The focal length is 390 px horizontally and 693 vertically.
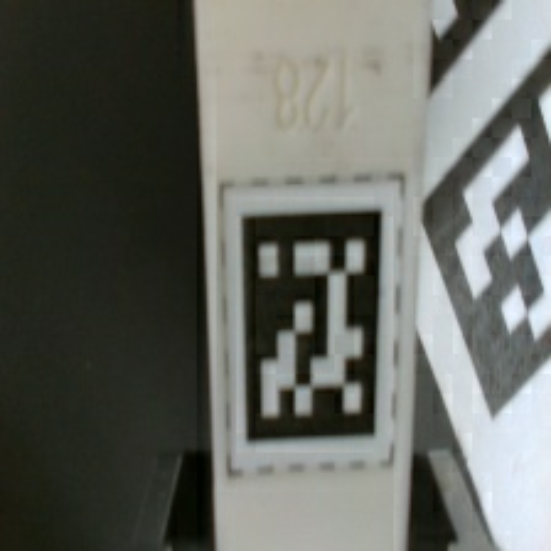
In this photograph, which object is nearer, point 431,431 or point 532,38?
point 532,38

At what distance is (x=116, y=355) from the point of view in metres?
0.122

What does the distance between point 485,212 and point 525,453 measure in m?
0.051

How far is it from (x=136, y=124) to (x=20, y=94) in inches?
1.27

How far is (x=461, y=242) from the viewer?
117 mm

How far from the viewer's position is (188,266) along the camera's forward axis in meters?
0.117

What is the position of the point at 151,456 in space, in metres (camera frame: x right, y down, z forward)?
(-0.042, 0.034, 0.129)

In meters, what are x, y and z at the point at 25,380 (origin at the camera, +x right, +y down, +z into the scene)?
(-0.080, 0.019, 0.123)

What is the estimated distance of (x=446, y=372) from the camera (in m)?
0.125

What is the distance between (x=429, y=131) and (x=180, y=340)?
8.2 centimetres

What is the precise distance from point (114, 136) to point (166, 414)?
5.1 cm

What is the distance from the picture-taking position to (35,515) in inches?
5.19

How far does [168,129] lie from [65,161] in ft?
0.100

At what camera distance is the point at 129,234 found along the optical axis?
0.380 feet

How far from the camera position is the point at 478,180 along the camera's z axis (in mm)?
114

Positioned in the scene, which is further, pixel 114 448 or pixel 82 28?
pixel 114 448

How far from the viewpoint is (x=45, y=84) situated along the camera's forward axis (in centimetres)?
10.8

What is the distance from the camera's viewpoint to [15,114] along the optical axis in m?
0.110

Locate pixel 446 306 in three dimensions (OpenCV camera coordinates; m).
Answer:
(0.052, 0.006, 0.121)

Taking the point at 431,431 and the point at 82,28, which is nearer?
the point at 82,28

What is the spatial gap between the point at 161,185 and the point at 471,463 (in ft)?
0.367
